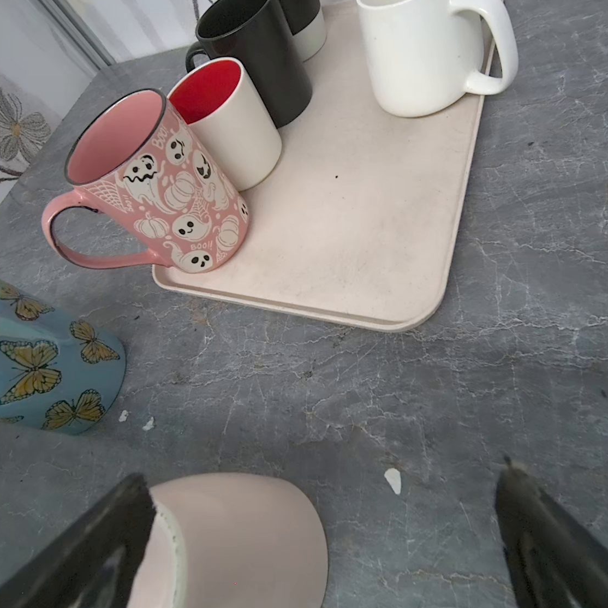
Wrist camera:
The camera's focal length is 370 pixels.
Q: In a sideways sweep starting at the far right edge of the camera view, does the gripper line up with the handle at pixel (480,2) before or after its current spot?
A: before
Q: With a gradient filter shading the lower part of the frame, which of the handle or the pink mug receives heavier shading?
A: the pink mug
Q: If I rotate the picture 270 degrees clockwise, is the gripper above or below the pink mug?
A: above
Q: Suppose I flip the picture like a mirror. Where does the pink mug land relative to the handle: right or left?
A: right
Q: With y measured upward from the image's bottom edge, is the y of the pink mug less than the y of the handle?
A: yes
